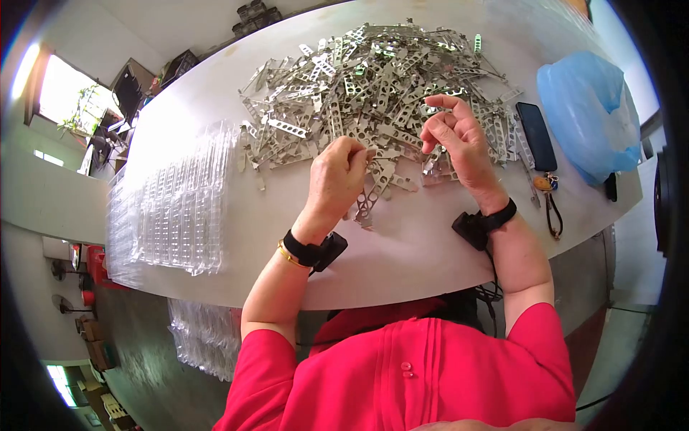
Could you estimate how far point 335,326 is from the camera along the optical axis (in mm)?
444

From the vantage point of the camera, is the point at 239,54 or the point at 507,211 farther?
the point at 239,54

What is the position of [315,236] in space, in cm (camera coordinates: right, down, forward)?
(-2.8, 4.8, 30.1)

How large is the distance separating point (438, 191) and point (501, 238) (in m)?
0.145

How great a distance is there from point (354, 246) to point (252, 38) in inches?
29.44

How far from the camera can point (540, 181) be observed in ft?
0.980

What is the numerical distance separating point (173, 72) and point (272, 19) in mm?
1180

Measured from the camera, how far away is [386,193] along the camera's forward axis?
1.234 feet

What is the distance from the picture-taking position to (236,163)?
46.9cm

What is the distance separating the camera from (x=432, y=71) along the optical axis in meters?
0.375

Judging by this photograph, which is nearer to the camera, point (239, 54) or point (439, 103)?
point (439, 103)

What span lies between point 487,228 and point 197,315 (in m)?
0.907

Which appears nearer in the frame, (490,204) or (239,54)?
(490,204)

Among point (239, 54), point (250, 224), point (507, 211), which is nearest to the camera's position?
point (507, 211)

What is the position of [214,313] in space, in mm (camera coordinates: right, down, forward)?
(-417, 383, 602)

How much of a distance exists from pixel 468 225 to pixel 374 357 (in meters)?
0.242

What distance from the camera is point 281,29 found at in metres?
0.543

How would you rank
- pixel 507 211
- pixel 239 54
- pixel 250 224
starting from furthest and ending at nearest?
1. pixel 239 54
2. pixel 250 224
3. pixel 507 211

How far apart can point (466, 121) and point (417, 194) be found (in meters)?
0.160

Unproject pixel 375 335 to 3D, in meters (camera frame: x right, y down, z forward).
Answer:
(0.052, 0.175, 0.248)

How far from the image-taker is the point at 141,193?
1.629 ft

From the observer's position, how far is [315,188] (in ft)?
1.001

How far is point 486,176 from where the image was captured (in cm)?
24.4
